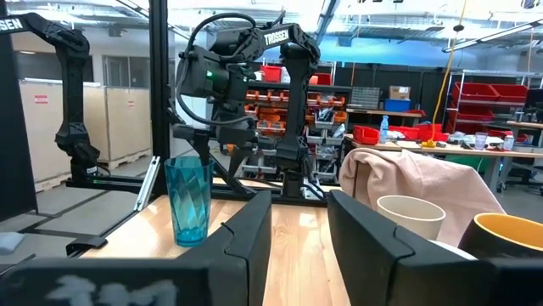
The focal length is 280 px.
How far is the pink cloth at pixel (402, 173) from me, looking through this camera?
a) 92.7 centimetres
b) 197.1 centimetres
c) 43.6 centimetres
c
How far the fingers are from the beige cup at pixel (425, 222)?
a) 51.4 centimetres
b) 27.0 centimetres
b
Is the pink cloth at pixel (402, 173) rightward of where the gripper currently is?
a) Yes
b) No
a
